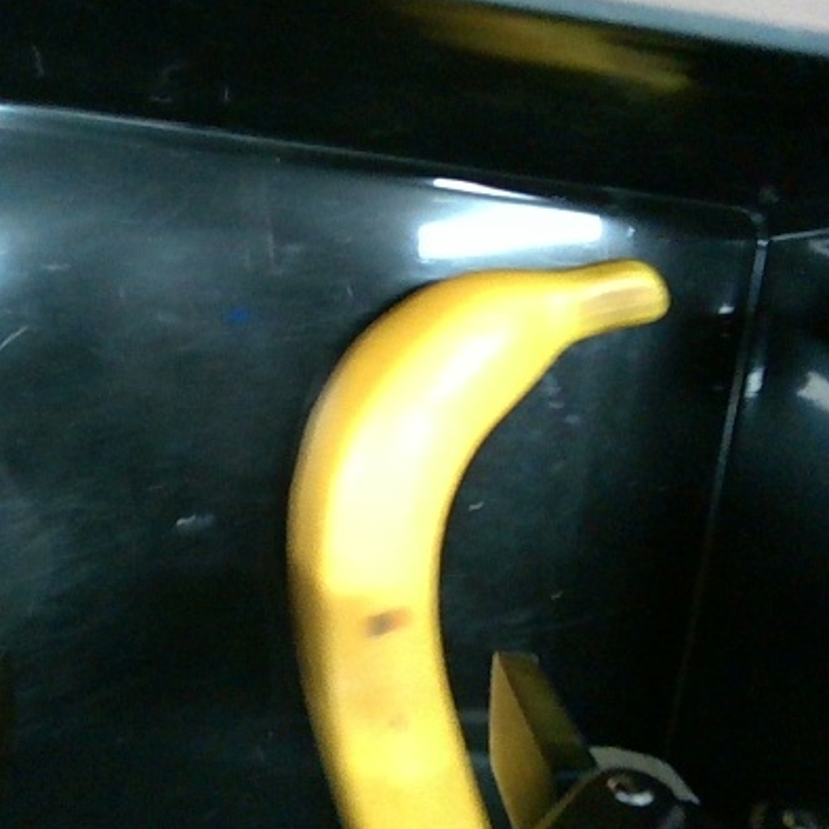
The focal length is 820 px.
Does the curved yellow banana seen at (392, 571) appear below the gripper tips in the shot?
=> no
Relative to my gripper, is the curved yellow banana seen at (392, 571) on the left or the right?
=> right
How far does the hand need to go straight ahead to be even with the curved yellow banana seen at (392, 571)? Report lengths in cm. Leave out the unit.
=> 3.1
